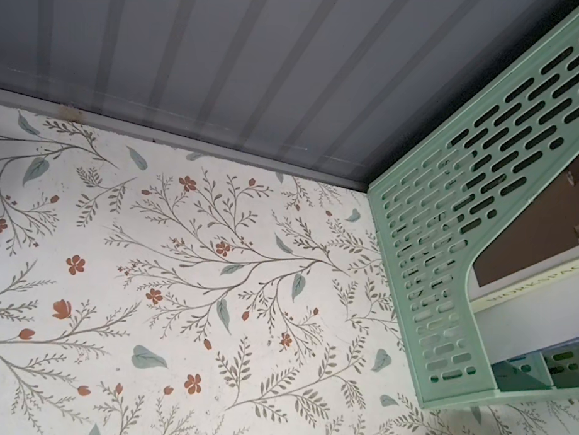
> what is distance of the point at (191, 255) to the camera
I'd say 15.7 inches.
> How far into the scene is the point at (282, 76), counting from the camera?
Looks like 17.3 inches.
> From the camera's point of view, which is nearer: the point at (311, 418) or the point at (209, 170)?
It's the point at (311, 418).
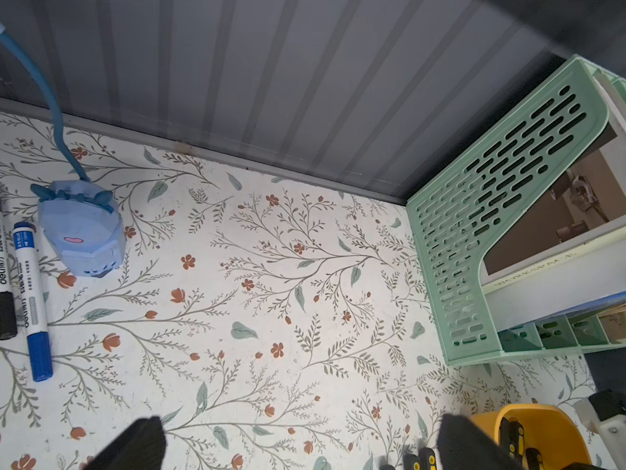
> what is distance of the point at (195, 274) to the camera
I'd say 13.9 inches.
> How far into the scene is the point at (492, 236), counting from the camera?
Looks like 16.1 inches.
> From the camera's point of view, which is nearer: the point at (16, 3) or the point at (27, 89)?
It's the point at (16, 3).
